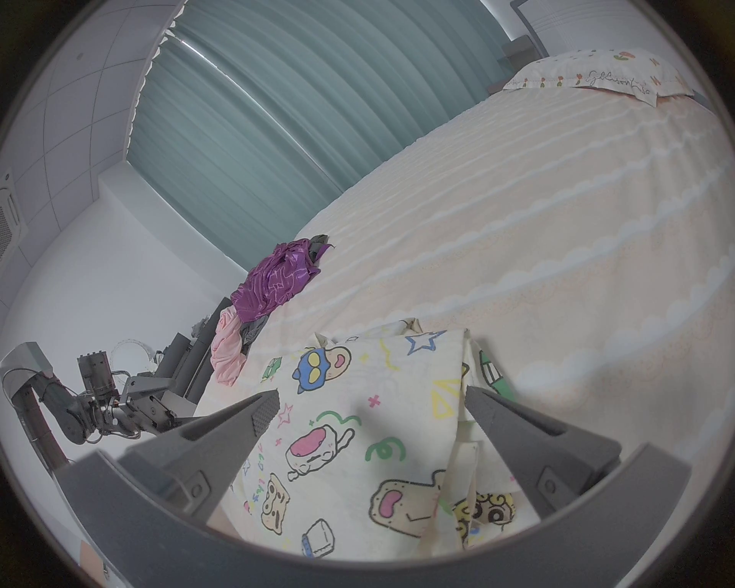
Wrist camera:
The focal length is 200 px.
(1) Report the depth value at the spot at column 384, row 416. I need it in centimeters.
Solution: 9.7
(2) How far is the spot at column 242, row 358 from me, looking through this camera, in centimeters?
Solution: 46.9
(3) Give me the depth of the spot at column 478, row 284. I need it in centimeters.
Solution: 15.9
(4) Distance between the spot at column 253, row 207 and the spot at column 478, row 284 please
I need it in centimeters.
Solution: 203.3
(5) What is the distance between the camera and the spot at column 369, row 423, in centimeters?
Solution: 9.9
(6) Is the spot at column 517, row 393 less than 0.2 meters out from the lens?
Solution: yep
